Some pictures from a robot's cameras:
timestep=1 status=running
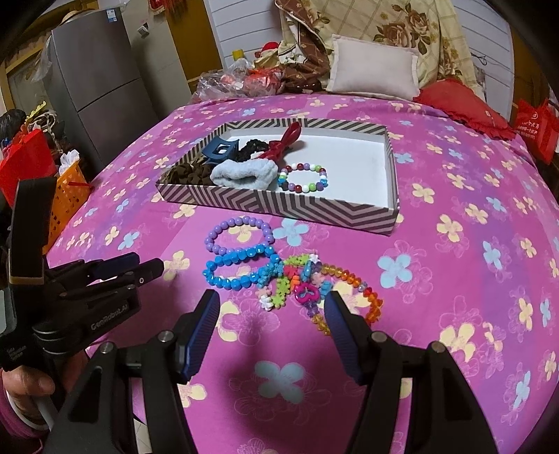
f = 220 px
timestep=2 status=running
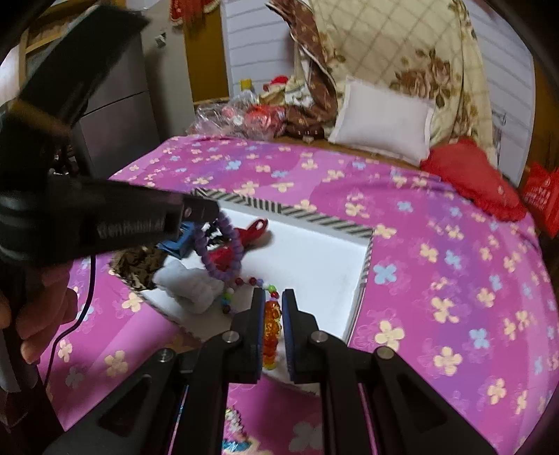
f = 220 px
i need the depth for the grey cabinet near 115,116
That's 89.8 cm.
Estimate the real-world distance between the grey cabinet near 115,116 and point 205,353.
It's about 148.1 cm.
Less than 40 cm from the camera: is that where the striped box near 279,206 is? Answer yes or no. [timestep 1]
yes
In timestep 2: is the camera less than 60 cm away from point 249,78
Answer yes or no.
no
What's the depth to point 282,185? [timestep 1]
That's 27.0 cm.
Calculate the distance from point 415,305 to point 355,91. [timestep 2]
Looks like 90.3 cm.
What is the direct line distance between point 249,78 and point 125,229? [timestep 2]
Somewhere around 129.9 cm.
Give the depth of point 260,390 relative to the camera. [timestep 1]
Around 13.2 cm.
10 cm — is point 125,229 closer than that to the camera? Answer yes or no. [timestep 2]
yes
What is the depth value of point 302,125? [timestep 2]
It's 75.4 cm away.
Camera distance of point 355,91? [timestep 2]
About 71.6 cm.
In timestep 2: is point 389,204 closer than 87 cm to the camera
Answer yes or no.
yes
